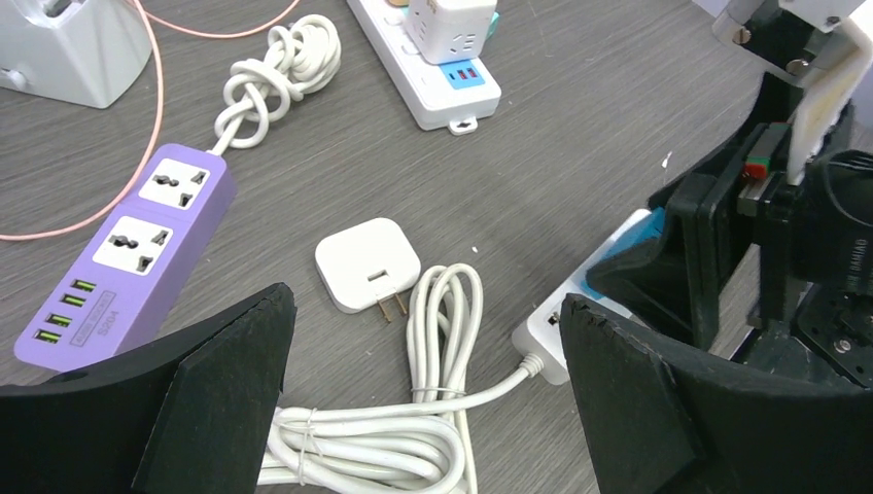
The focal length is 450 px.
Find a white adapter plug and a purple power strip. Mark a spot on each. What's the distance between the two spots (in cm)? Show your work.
White adapter plug: at (447, 25), depth ~ 36.1 cm
Purple power strip: at (104, 311), depth ~ 24.9 cm
Gap across the image ~ 29.3 cm
Depth gap = 36.1 - 24.9 = 11.2 cm
Straight-line distance = sqrt(gap across the image**2 + depth gap**2) = sqrt(29.3**2 + 11.2**2) = 31.4 cm
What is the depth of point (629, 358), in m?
0.097
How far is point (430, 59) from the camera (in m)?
0.389
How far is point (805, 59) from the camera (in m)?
0.155
